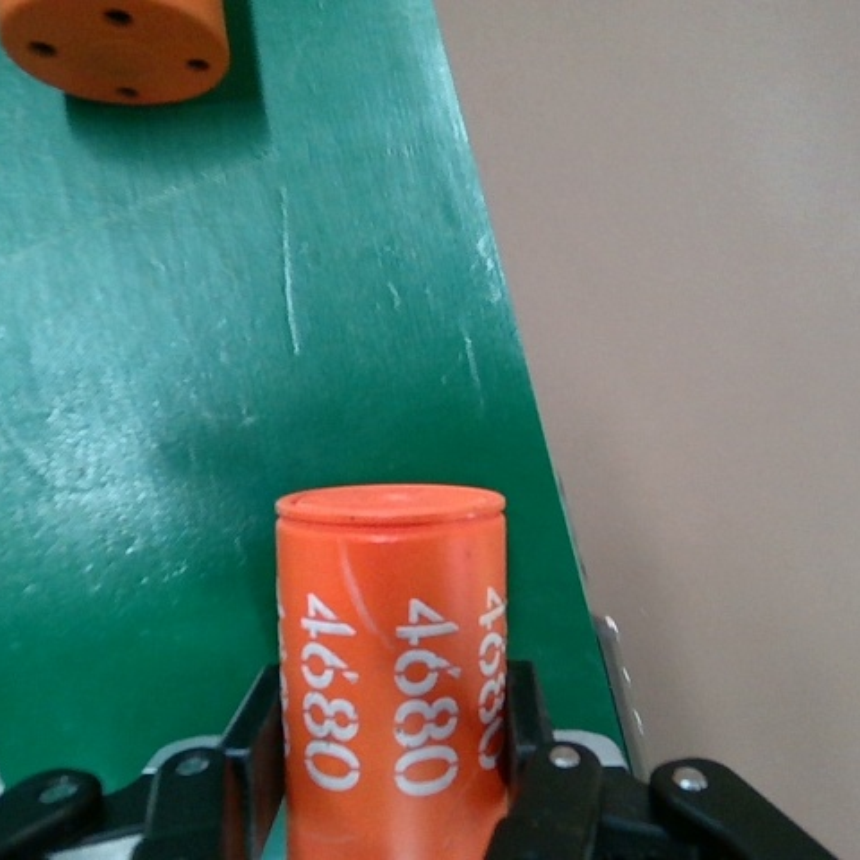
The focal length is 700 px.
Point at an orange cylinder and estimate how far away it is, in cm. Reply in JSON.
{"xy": [396, 672], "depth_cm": 11.8}
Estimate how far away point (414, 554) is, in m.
0.12
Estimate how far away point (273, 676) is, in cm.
15.2
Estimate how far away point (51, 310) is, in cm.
15.7
